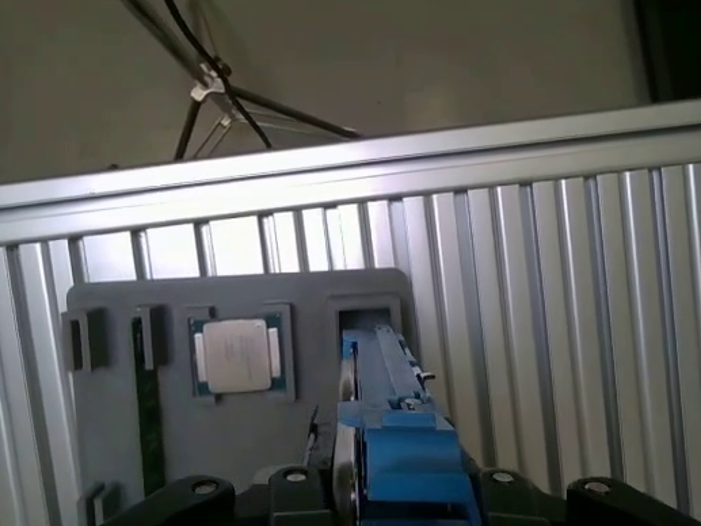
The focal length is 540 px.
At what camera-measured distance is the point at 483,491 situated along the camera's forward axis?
0.349 feet

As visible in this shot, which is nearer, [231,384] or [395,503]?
[395,503]

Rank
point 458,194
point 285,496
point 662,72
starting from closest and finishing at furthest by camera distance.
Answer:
point 285,496
point 458,194
point 662,72

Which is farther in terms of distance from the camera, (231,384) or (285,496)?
(231,384)

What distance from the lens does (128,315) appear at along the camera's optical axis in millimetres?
314

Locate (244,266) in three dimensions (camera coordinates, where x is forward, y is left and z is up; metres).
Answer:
(0.324, 0.064, -0.002)

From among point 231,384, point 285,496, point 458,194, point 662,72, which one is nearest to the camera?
point 285,496

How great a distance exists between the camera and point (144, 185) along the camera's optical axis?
1.059ft

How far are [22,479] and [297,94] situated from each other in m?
0.92

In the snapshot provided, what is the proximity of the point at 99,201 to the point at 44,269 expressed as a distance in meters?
0.05

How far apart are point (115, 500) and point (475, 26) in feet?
3.58

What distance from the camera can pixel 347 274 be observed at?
0.32 meters

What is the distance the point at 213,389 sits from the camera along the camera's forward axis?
0.30 m

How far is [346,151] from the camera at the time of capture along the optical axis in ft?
1.07

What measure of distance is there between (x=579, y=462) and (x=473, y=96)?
91.2 centimetres

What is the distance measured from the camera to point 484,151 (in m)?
0.33

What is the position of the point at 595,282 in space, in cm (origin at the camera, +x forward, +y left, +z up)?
(33.4, -15.2, -1.2)

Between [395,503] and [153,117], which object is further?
[153,117]

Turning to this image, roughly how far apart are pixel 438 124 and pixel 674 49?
453mm

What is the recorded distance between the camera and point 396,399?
14.8 centimetres

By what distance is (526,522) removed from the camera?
92 millimetres

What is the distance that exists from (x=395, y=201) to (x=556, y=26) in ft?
3.24

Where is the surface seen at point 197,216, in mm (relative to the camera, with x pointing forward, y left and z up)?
(323, 93, 28)
